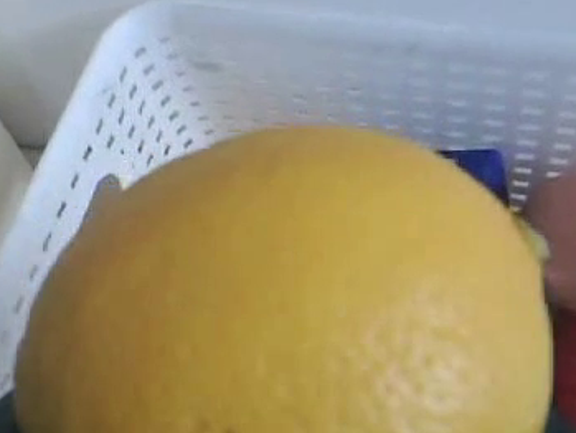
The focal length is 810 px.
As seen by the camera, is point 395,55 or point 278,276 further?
point 395,55

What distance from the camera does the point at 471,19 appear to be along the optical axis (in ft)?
0.762

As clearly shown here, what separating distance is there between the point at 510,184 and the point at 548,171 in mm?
14

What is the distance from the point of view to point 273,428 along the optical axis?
0.245 feet

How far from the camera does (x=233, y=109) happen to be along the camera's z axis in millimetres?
268

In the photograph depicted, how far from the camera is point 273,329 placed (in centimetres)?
7.6

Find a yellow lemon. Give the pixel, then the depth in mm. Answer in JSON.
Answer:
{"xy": [284, 372], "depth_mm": 76}

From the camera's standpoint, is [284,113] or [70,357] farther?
[284,113]

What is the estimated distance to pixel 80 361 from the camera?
8.1cm

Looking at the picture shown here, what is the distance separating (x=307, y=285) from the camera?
7.8 cm

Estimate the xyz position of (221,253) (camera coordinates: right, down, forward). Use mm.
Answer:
(-6, 4, 80)

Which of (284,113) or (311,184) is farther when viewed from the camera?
(284,113)

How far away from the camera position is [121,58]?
23.9cm

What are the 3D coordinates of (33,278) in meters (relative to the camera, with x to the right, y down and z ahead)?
(-0.068, 0.016, 0.215)

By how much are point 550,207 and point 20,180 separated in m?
0.174

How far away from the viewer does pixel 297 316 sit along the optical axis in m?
0.077

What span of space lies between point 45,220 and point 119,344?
14.7cm
